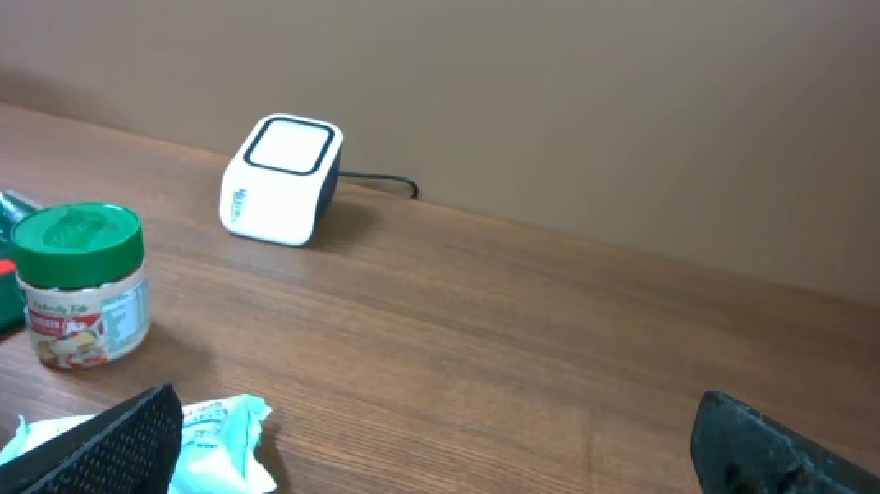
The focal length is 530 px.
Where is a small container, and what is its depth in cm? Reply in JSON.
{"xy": [77, 253], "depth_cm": 29.2}
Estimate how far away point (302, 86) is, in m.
0.617
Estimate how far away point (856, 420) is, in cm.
40.8
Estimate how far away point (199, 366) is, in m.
0.343
